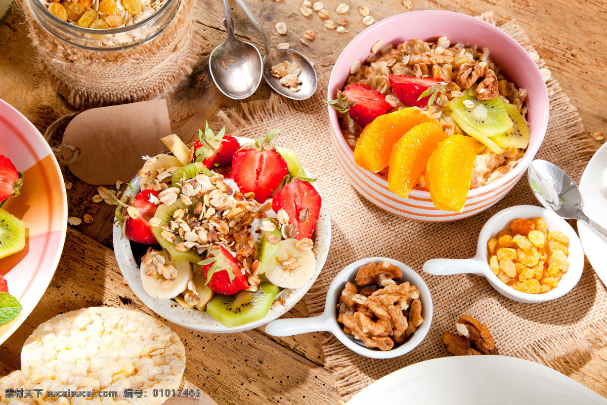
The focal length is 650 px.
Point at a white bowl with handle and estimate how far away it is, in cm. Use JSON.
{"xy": [338, 329], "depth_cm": 43.3}
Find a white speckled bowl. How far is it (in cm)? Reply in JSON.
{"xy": [204, 318], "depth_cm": 39.7}
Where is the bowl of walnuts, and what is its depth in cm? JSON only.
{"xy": [371, 310], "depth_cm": 43.0}
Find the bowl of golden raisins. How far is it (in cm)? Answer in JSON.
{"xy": [522, 255], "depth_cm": 44.0}
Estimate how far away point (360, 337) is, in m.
0.43
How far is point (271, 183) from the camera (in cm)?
40.5
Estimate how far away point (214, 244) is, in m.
0.39
